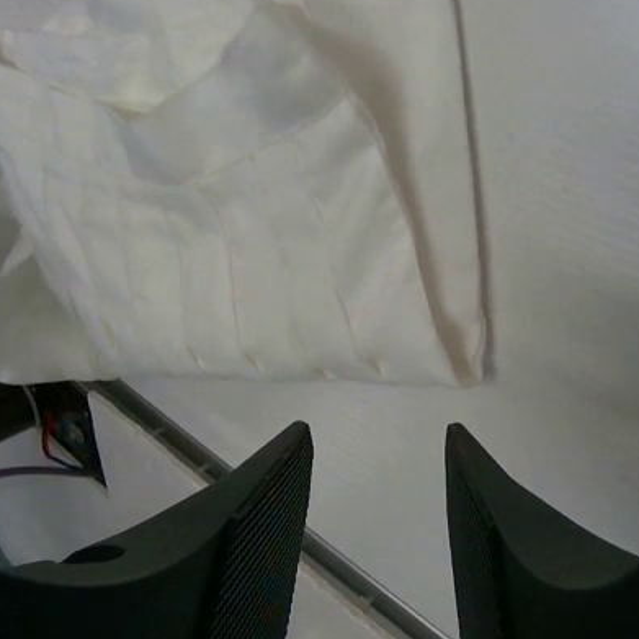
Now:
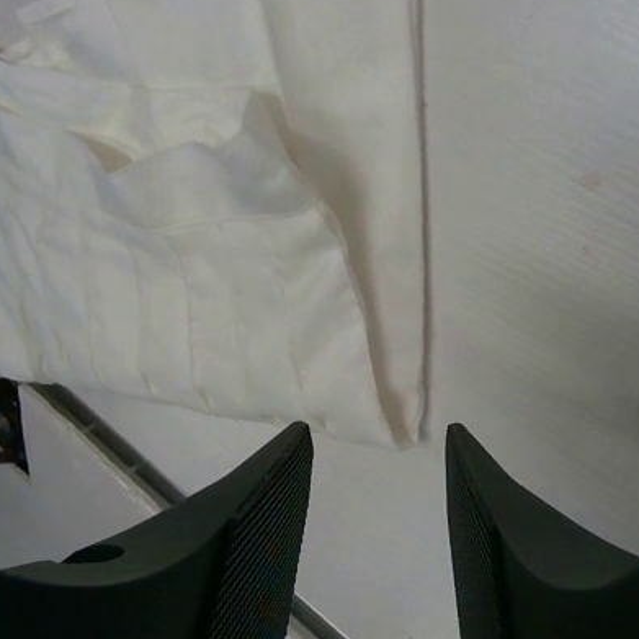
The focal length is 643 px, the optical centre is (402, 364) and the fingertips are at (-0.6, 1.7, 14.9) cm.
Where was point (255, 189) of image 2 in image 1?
[277, 84]
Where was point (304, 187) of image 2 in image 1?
[329, 69]
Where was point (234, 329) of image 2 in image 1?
[276, 276]
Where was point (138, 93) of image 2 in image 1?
[156, 38]
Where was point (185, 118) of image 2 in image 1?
[204, 50]
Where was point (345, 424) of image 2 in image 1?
[400, 361]
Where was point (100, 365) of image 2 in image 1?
[149, 347]
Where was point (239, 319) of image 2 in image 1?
[280, 263]
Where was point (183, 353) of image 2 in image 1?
[228, 317]
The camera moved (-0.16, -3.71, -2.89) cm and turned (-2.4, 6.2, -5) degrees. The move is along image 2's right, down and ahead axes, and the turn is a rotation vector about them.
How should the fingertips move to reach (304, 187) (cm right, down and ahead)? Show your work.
Match in image 1: (329, 69)
Lens distortion: small
With the camera's turn undone = (329, 69) rotated by (2.4, -6.2, 5) degrees = (284, 22)
Disparity in y = 22 − 187 = -165 px
Pixels from centre = 22 − 364 = -342 px
Depth = (focal length × move down − pixels from centre × move ahead) ÷ disparity = (643 × (-3.71) − (-342) × (-2.89)) ÷ (-165) = (-2385.53 − 988.38) ÷ (-165) = -3373.91 ÷ (-165) = 20.4 cm
Right of the camera = (x − centre x) × depth ÷ focal length = (304 − 402) × 20.4 ÷ 643 = -3.1 cm
Down from the camera = (y − centre y) × depth ÷ focal length = (187 − 364) × 20.4 ÷ 643 = -5.6 cm
Offset = (right, down, depth) − fingertips = (-3.1, -5.6, 20.4) − (-0.6, 1.7, 14.9) = (-2.5, -7.3, 5.5) cm
If I closed now, would that point be between the fingertips? no
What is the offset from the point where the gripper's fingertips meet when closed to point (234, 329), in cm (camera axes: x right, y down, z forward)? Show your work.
Match in image 1: (276, 276)
Lens distortion: small
With the camera's turn undone = (276, 276) rotated by (2.4, -6.2, 5) degrees = (211, 231)
Disparity in y = 231 − 329 = -98 px
Pixels from centre = 231 − 364 = -133 px
Depth = (focal length × move down − pixels from centre × move ahead) ÷ disparity = (643 × (-3.71) − (-133) × (-2.89)) ÷ (-98) = (-2385.53 − 384.37) ÷ (-98) = -2769.9 ÷ (-98) = 28.3 cm
Right of the camera = (x − centre x) × depth ÷ focal length = (234 − 402) × 28.3 ÷ 643 = -7.4 cm
Down from the camera = (y − centre y) × depth ÷ focal length = (329 − 364) × 28.3 ÷ 643 = -1.5 cm
Offset = (right, down, depth) − fingertips = (-7.4, -1.5, 28.3) − (-0.6, 1.7, 14.9) = (-6.8, -3.2, 13.4) cm
If I closed now, would that point be between the fingertips? no
